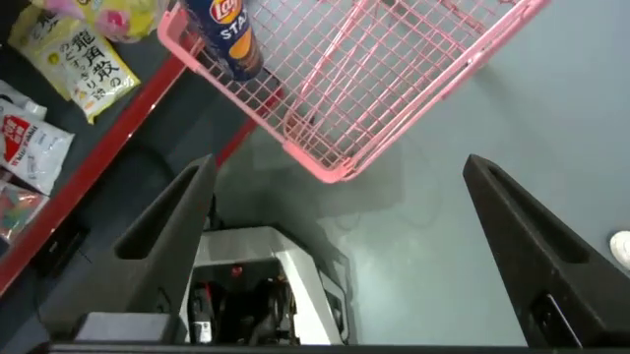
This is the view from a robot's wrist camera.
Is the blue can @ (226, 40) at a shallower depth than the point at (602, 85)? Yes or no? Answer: yes
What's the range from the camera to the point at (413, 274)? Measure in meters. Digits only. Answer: 1.040
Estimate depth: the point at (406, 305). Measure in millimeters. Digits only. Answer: 1047
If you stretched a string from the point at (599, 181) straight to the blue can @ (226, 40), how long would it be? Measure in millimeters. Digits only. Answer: 1135
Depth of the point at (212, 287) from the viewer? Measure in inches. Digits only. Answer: 37.5
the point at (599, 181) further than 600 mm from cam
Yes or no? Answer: yes
